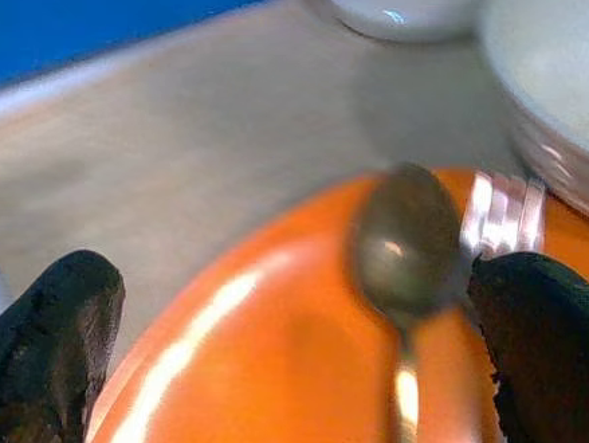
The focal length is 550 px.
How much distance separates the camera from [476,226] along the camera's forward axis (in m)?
0.190

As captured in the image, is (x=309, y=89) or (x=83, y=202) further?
(x=309, y=89)

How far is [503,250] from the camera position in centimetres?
18.7

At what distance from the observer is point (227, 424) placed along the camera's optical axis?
6.26 inches

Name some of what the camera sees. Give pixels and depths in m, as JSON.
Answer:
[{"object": "fork", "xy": [497, 215], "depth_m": 0.194}, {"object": "spoon", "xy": [407, 255], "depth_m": 0.182}]

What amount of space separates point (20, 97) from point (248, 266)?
173 mm

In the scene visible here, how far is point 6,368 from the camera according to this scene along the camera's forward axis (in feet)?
0.208

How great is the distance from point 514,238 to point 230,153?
0.403 feet

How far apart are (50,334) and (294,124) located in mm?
200

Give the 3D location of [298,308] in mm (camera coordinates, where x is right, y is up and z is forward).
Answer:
(1, -29, 182)

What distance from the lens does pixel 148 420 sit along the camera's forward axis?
0.511 ft

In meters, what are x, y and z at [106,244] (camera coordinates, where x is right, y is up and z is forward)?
(-0.074, -0.009, 0.211)

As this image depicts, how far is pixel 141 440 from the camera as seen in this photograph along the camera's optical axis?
0.152m

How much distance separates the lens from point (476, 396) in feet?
0.545

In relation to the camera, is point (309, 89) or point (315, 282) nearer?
point (315, 282)

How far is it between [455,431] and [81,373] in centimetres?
12.0

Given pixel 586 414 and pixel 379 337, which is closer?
pixel 586 414

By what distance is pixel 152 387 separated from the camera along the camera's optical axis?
161 millimetres
